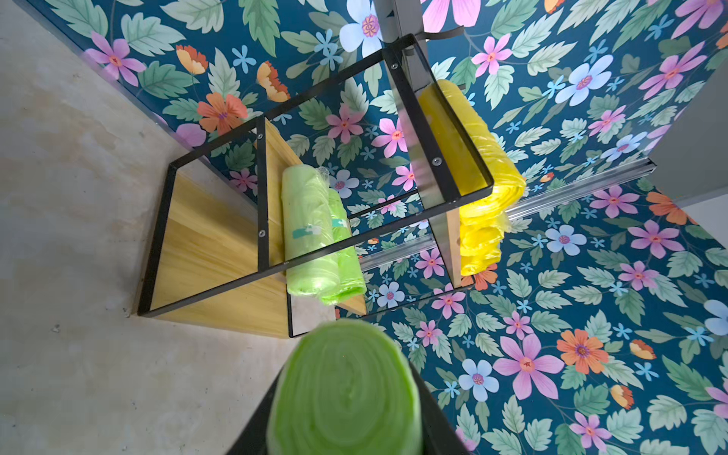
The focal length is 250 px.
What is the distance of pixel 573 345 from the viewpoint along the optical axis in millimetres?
612

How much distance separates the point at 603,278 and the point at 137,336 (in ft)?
3.103

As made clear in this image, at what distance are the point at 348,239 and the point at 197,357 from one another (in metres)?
0.268

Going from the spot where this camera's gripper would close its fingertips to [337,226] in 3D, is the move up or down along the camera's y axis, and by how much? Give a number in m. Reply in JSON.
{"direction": "up", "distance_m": 0.054}

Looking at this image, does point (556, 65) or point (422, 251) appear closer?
point (556, 65)

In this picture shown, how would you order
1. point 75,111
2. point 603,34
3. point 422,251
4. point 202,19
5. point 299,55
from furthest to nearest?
point 422,251 > point 603,34 > point 299,55 > point 202,19 > point 75,111

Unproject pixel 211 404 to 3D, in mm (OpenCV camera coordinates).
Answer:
(-180, 211, 327)

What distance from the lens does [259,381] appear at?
16.41 inches

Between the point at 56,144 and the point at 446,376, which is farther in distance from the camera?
the point at 446,376

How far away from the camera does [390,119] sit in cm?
49.1

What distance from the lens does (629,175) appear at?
27.73 inches

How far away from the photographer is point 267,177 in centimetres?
28.4

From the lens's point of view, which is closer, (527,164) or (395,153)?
(395,153)

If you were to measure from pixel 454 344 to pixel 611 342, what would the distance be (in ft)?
1.118

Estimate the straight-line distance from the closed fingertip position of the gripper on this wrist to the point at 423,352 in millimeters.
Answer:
722

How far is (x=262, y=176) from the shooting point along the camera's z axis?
0.936 feet

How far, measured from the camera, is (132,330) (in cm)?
27.1

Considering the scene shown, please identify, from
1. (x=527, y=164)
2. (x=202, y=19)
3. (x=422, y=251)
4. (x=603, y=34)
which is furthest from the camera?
(x=422, y=251)

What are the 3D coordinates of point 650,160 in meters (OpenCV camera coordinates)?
(0.820, -0.178, 0.696)

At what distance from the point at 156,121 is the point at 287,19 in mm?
251

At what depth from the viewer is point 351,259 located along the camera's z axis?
314 mm

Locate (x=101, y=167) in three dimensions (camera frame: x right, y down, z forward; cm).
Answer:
(-28.8, -6.8, 29.3)

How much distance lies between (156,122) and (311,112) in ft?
0.801

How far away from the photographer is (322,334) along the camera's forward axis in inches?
2.87

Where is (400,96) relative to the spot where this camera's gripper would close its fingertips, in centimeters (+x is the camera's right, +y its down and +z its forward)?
(4.9, -17.8, 16.5)

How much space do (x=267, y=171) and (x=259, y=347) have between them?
0.302 metres

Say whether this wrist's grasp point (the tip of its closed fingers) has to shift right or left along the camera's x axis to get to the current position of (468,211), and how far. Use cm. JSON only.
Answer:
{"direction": "right", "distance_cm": 10.4}
